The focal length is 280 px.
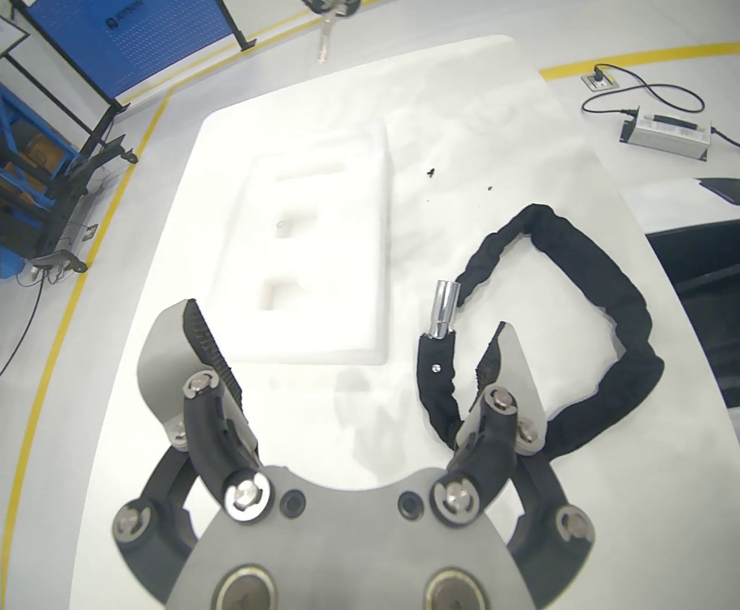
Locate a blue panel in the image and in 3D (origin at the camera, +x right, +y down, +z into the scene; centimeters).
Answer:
[162, 35], at (-167.3, -240.9, 217.0)

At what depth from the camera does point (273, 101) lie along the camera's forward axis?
50.9cm

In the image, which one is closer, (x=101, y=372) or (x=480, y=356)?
(x=480, y=356)

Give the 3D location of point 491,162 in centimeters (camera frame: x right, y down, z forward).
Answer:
(16.7, -18.0, 32.9)

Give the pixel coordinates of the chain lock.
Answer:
(630,324)

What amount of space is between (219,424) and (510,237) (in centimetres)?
28.2

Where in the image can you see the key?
[324,37]

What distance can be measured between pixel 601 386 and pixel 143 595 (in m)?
0.43

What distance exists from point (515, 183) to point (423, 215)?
11.1 cm

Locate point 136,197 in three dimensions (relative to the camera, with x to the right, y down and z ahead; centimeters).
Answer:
(-143.0, -74.4, 174.0)

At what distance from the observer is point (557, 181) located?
29.5cm

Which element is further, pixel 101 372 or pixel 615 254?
pixel 101 372

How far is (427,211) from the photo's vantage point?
32.0 centimetres

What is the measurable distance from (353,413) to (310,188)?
0.26 m

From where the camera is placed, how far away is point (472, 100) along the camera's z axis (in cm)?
38.4

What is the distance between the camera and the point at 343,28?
190.8cm

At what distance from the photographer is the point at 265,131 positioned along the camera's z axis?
469 mm

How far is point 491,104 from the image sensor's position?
372 millimetres

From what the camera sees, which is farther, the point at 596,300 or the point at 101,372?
the point at 101,372

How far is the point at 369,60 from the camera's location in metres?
1.59
